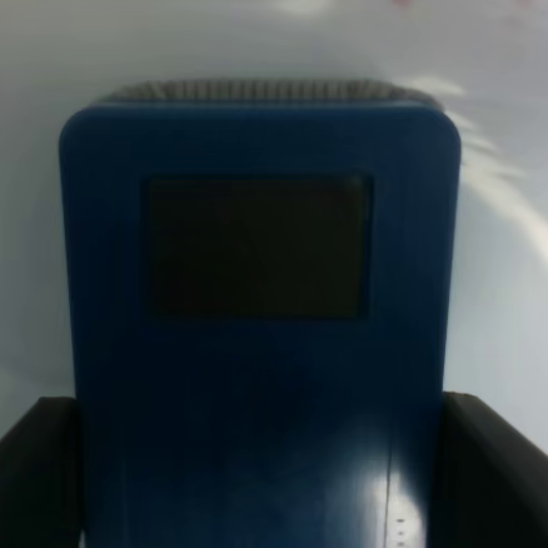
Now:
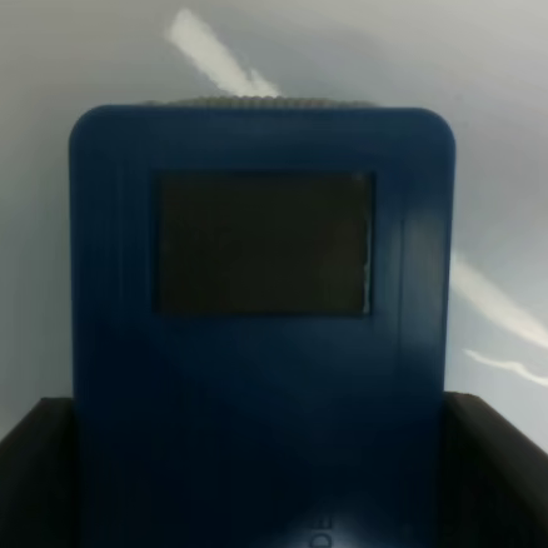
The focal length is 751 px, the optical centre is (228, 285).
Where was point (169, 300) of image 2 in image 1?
moved
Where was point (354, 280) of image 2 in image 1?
moved
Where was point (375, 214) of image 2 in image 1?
moved
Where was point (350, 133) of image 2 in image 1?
moved
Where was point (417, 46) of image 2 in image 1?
out of view
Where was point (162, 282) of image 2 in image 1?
moved
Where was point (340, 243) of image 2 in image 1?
moved
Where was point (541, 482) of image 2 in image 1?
on the gripper
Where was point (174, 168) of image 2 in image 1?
moved
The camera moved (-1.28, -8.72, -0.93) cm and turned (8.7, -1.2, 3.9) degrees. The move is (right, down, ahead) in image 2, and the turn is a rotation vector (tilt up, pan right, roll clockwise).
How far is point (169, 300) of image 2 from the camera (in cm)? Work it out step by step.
Match in image 1: it moved, so can't triangulate
Depth by eye ≈ 10.6 cm
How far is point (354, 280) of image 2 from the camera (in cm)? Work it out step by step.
Match in image 1: it moved, so can't triangulate
Depth by eye ≈ 10.6 cm
